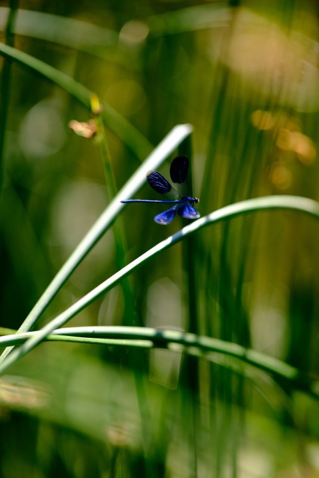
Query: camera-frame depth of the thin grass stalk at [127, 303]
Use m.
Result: 0.432 m
